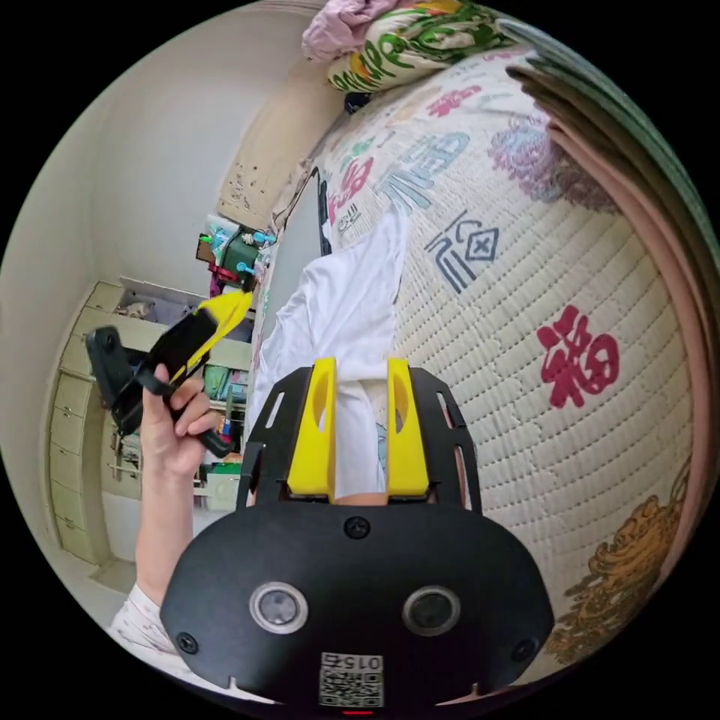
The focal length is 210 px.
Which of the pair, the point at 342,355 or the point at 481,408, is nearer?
the point at 481,408

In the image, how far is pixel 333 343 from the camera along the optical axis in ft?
0.923

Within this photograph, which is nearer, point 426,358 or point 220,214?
point 426,358

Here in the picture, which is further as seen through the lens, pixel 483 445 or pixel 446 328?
pixel 446 328

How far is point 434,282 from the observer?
0.177 m

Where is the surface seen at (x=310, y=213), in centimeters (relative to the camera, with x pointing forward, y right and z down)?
(59.6, -16.0, -51.3)

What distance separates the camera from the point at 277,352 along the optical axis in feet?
1.587

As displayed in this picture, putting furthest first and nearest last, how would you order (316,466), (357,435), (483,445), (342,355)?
(342,355) → (357,435) → (483,445) → (316,466)

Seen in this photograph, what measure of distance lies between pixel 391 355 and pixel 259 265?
6.220 feet

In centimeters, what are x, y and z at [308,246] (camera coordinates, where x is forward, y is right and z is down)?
(47.9, -12.6, -30.2)

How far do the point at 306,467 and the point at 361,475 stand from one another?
0.498ft

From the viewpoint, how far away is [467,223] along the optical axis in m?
0.152

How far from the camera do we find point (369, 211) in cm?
29.5

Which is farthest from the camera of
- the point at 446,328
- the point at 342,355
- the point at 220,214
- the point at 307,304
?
the point at 220,214

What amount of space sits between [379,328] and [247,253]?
225.7cm

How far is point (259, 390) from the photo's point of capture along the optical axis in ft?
1.998

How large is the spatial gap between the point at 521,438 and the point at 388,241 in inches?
9.85

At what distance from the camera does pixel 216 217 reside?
1636mm

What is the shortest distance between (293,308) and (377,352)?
286mm

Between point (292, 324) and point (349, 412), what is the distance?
27.0 cm

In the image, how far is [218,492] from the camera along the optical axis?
1970 mm

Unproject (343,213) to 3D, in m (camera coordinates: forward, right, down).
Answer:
(0.375, -0.030, -0.317)

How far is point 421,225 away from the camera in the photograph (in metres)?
0.200
